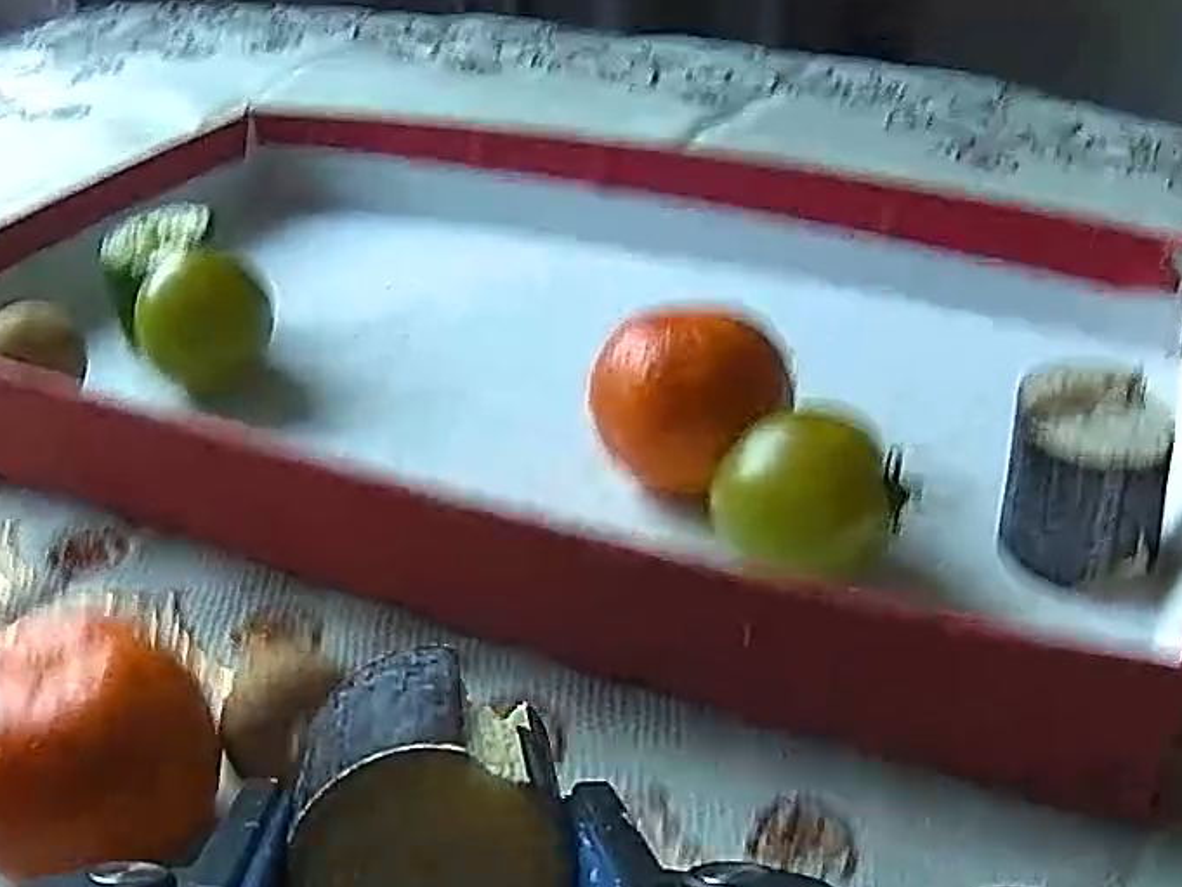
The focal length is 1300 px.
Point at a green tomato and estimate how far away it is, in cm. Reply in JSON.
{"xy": [799, 493], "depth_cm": 23.2}
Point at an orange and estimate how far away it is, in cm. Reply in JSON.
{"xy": [75, 743], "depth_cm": 17.7}
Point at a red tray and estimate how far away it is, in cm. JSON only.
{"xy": [452, 273], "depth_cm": 37.8}
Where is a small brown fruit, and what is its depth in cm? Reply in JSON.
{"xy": [47, 337], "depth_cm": 30.6}
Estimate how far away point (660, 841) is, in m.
0.20
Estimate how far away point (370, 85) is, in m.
0.56
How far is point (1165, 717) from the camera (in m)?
0.17
